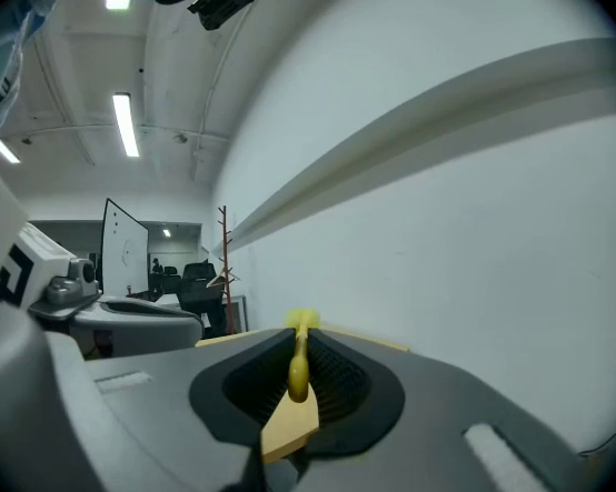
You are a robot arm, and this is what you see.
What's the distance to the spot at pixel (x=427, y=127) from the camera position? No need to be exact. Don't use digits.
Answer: Forty-three centimetres.
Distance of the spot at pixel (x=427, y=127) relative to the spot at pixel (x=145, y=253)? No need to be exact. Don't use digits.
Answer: Two hundred ninety-three centimetres.
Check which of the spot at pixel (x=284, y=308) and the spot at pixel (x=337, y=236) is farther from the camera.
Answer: The spot at pixel (x=284, y=308).
